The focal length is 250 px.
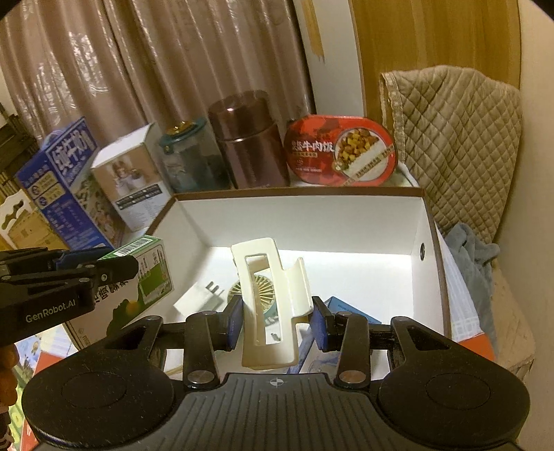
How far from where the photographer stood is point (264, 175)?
0.451 metres

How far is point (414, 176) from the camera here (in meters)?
0.495

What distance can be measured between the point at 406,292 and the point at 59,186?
581 millimetres

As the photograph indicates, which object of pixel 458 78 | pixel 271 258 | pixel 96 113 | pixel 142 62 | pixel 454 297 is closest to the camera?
pixel 271 258

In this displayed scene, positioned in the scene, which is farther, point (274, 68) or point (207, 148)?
point (274, 68)

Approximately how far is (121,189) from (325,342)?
1.652 feet

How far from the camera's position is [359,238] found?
0.330 metres

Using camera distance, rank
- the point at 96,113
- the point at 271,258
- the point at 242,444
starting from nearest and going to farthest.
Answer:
1. the point at 242,444
2. the point at 271,258
3. the point at 96,113

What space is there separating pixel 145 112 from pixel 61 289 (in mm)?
1369

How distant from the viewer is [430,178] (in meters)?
0.486

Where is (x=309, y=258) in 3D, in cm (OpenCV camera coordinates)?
(4.7, 2.6, 37.3)

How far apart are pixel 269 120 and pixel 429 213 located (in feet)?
0.950

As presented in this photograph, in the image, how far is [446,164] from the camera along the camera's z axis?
478 millimetres

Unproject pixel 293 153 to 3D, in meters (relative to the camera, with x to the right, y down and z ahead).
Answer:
(0.032, -0.164, 0.470)

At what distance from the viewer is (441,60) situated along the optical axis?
369mm

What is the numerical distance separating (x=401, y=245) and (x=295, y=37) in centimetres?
114.4

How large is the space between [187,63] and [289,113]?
0.632 metres

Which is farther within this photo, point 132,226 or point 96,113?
point 96,113

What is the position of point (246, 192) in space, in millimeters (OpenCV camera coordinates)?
(-38, -61, 325)

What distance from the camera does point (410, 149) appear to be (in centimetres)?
46.6

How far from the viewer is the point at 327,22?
490mm

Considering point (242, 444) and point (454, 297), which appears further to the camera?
point (454, 297)

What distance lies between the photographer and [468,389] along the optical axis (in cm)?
4.2
